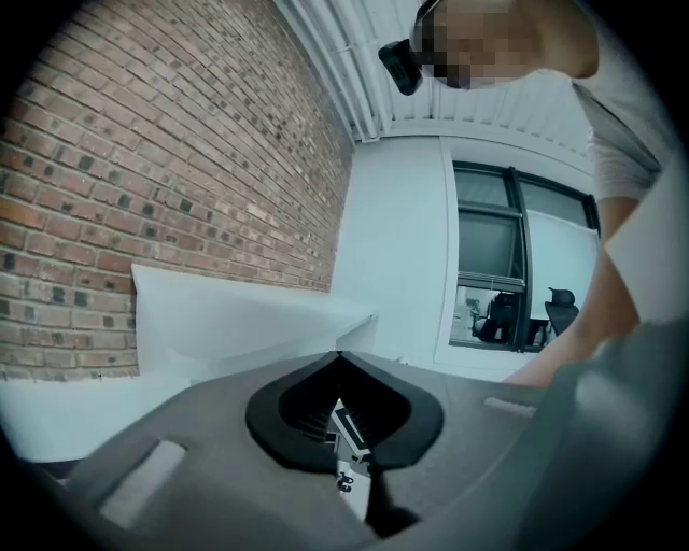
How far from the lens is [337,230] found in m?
1.604

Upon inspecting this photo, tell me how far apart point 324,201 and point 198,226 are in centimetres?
102.0

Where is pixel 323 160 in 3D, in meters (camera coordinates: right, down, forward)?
(-0.128, -0.934, 1.191)

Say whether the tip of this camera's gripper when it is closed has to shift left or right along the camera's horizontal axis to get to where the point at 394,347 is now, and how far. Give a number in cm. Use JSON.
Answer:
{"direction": "right", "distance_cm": 47.5}

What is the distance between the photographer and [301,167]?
38.16 inches

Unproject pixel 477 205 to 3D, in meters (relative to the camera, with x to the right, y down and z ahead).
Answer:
(1.551, -0.760, 1.410)

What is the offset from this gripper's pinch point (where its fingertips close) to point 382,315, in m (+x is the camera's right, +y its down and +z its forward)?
(0.378, 0.328, 1.264)

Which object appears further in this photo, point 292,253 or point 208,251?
point 292,253

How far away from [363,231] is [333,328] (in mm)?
1335

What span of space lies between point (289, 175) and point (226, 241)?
0.565 meters

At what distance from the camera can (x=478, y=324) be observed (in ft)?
4.484

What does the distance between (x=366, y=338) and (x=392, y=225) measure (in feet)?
3.580

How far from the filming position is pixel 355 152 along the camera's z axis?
5.816 feet

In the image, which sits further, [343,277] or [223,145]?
[343,277]

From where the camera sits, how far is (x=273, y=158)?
745 mm

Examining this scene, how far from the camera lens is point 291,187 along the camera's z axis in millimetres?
918

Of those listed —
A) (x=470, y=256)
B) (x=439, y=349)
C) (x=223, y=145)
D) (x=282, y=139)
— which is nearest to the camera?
(x=223, y=145)

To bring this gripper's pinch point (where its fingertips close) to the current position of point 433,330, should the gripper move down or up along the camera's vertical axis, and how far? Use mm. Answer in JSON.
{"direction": "down", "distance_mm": 436}

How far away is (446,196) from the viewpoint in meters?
1.322

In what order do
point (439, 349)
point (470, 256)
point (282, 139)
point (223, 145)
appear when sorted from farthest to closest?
1. point (470, 256)
2. point (439, 349)
3. point (282, 139)
4. point (223, 145)

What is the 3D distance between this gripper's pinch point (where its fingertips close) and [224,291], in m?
0.445

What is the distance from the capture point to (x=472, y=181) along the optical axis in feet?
5.163

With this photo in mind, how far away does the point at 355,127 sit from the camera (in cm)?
159.1

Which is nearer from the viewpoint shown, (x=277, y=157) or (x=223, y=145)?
(x=223, y=145)

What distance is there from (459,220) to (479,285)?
77.3cm

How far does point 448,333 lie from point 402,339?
0.398m

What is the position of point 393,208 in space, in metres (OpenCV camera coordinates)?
(0.538, -0.637, 1.490)
